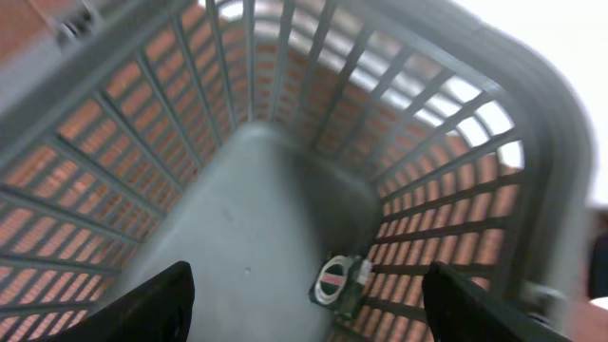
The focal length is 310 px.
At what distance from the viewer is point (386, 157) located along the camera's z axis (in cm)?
35.2

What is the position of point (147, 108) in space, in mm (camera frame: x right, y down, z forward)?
(-122, -48, 237)

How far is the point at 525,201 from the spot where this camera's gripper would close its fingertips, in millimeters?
168

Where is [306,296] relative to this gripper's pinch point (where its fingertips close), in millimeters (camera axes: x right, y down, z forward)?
(1, 115, 271)

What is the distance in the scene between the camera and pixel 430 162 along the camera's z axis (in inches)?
11.94

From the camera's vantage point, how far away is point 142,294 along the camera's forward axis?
0.074 metres

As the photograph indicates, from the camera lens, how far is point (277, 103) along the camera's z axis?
1.215ft

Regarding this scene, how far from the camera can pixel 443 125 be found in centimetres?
26.6

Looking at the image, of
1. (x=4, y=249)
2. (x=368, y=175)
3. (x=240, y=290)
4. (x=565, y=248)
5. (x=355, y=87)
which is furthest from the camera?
(x=368, y=175)

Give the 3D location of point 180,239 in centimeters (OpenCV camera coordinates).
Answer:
(-14.8, 8.1, 36.4)

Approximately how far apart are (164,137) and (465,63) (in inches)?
9.87

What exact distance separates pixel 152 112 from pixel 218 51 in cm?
8.1

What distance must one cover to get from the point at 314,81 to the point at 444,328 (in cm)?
26.5

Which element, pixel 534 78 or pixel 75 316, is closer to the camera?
pixel 534 78

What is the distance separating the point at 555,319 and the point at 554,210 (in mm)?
59

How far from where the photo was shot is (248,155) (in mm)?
414

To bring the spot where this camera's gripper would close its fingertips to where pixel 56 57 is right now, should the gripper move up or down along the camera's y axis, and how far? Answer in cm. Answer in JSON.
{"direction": "up", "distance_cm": 9.5}

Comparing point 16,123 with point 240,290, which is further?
point 240,290

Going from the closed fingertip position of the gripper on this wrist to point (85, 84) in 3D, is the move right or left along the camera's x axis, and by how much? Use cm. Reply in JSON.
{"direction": "left", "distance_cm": 12.9}

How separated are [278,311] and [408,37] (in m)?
0.310

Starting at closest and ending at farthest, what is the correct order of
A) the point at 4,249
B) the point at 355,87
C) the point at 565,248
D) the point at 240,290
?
the point at 565,248, the point at 4,249, the point at 355,87, the point at 240,290

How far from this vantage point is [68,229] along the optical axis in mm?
233

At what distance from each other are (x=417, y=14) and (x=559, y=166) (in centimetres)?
13.1

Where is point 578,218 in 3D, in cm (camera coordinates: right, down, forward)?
(14.7, 2.5, 16.4)

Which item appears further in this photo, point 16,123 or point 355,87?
point 355,87

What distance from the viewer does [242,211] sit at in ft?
1.270

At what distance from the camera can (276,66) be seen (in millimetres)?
314
